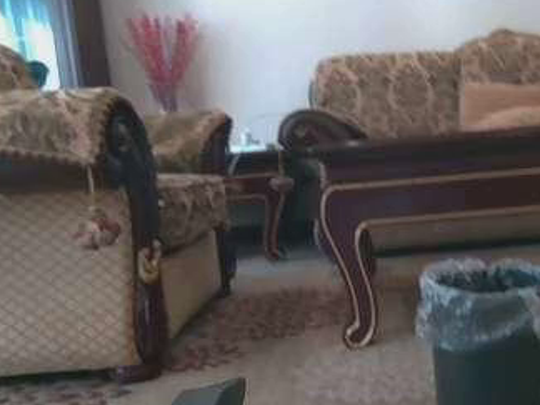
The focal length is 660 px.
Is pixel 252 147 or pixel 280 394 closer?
pixel 280 394

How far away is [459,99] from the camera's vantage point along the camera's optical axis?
3246 millimetres

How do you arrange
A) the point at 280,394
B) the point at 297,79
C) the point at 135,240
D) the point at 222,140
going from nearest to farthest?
1. the point at 280,394
2. the point at 135,240
3. the point at 222,140
4. the point at 297,79

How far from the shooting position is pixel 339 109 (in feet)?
10.878

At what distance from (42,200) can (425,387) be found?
90.0 centimetres

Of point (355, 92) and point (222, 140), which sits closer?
point (222, 140)

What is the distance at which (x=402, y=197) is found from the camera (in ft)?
5.127

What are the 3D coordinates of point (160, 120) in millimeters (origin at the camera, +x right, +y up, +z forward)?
(-366, 277, 2344)

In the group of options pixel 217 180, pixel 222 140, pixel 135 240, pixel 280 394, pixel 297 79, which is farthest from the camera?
pixel 297 79

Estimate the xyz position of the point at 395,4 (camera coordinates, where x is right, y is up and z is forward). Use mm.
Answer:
(688, 1079, 3574)

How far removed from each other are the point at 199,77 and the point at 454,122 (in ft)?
4.754

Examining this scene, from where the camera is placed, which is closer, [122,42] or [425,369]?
[425,369]

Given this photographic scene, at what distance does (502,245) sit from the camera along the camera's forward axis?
2.708m

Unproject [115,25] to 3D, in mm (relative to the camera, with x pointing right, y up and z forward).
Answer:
(-830, 964, 3804)

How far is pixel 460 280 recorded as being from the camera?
114.8 cm

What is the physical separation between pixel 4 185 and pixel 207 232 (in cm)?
81.5

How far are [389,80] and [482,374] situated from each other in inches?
98.94

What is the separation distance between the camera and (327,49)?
3.648m

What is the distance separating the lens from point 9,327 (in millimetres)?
1540

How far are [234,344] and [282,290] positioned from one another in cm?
59.8

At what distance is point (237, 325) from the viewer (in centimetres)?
196.2

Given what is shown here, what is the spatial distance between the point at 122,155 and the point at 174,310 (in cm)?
47.5

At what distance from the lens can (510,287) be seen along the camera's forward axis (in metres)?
1.148
